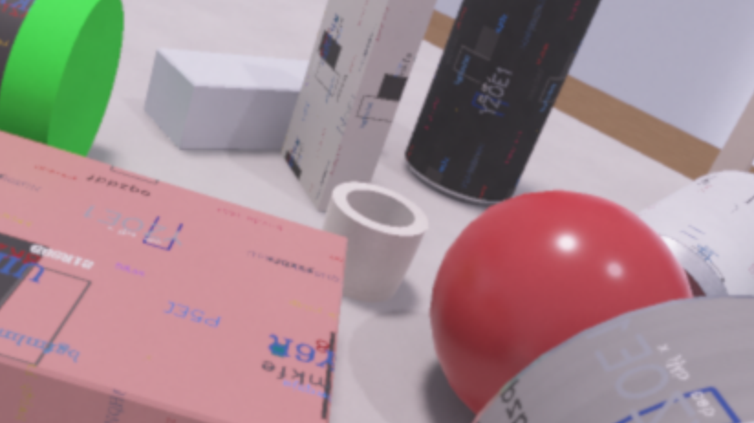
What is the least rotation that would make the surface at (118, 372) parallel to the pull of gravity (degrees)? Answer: about 90 deg
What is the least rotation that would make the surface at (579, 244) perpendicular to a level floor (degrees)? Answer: about 56 deg
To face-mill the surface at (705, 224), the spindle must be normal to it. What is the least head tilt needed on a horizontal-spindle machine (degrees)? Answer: about 90 deg
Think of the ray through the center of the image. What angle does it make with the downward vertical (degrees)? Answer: about 65 deg
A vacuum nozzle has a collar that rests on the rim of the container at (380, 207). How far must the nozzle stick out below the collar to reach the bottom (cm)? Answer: about 2 centimetres
